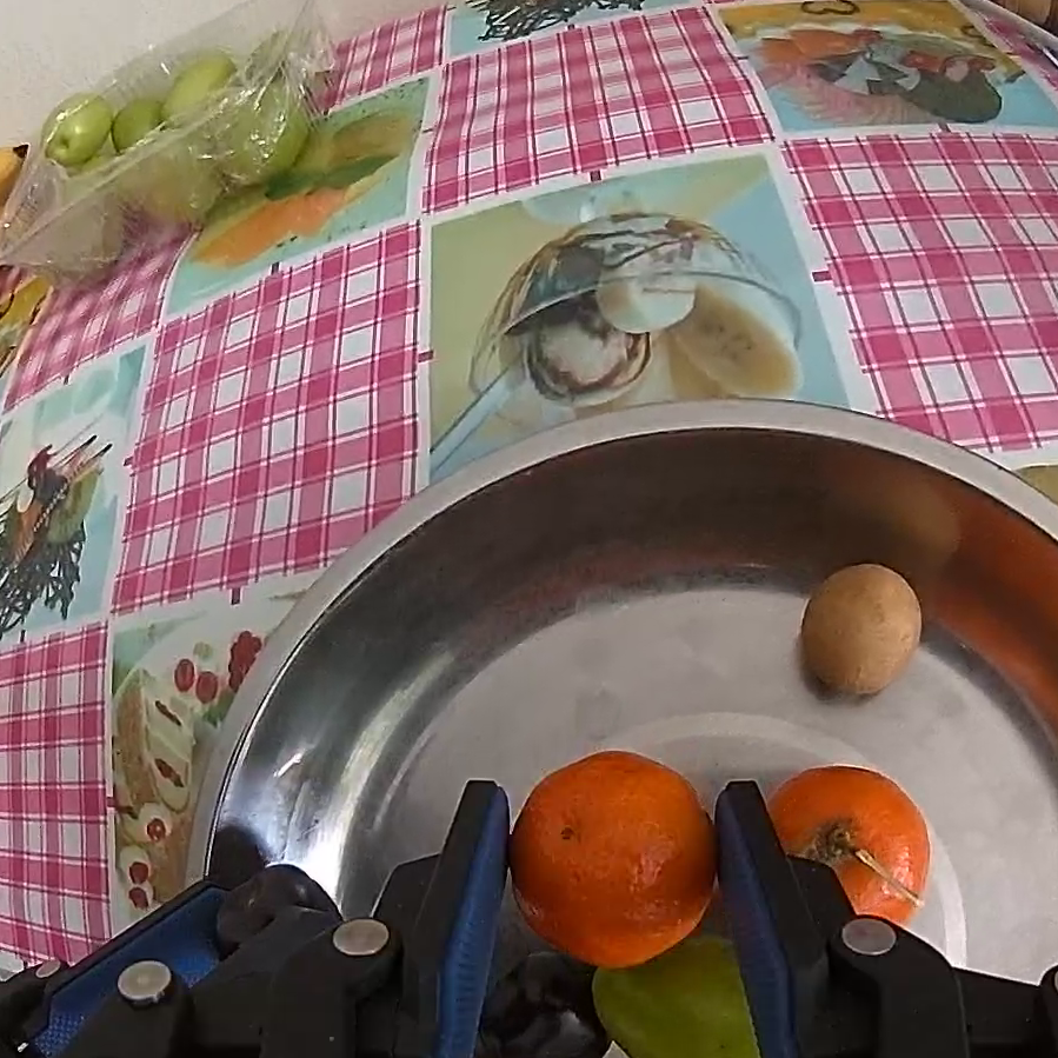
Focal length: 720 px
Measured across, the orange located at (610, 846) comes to 34 millimetres.
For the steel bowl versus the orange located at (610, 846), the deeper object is the steel bowl.
